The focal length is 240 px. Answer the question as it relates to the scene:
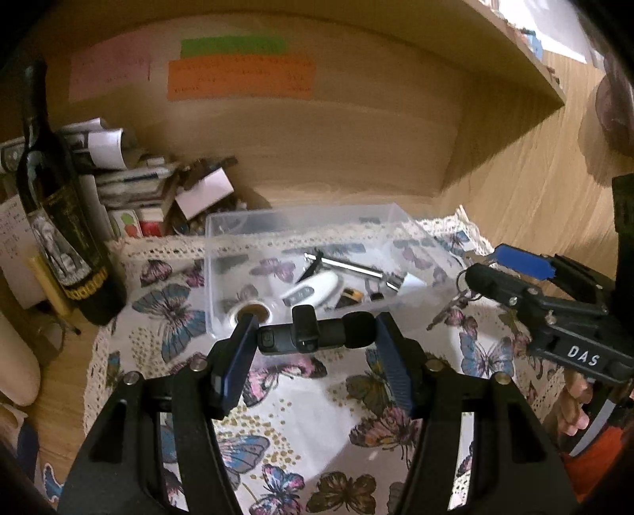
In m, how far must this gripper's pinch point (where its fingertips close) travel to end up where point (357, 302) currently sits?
0.145

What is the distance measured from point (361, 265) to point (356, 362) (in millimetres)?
131

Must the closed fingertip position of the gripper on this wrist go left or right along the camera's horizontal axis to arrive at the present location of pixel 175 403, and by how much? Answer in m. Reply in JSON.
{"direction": "left", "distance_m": 0.042}

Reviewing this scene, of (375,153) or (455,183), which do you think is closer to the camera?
(375,153)

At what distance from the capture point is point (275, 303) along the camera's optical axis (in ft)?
0.730

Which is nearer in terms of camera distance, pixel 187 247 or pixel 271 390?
pixel 271 390

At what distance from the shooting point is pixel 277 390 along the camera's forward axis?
18.7cm

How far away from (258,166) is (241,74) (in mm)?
145

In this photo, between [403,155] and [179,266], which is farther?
[403,155]

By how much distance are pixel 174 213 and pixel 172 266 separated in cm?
7.1

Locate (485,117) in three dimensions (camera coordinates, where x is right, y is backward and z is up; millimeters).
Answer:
(317, -321, 262)

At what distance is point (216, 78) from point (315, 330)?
0.328 meters

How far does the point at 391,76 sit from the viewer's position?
0.986 feet

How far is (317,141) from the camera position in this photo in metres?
0.349

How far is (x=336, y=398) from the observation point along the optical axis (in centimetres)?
18.8

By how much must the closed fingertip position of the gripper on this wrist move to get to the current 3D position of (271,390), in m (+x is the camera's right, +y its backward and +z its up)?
(-0.040, -0.055, -0.081)

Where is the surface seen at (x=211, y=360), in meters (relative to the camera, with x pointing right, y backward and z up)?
(-0.038, -0.076, -0.037)

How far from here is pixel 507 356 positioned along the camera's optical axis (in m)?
0.226

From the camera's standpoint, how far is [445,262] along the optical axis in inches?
10.12

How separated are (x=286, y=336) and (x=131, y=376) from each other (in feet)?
0.242

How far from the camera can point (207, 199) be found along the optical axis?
275 mm

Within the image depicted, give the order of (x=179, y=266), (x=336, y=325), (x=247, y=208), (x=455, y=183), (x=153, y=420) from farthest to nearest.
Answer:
(x=455, y=183)
(x=247, y=208)
(x=179, y=266)
(x=336, y=325)
(x=153, y=420)

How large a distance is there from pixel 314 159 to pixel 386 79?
0.607ft

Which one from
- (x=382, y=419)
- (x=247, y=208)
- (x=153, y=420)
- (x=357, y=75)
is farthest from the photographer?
(x=247, y=208)

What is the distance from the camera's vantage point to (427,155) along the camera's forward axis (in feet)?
1.379

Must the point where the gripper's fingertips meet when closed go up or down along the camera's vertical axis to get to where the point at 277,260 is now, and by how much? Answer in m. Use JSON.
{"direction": "up", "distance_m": 0.028}

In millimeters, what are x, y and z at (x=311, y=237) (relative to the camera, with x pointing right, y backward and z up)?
(-8, -357, 26)
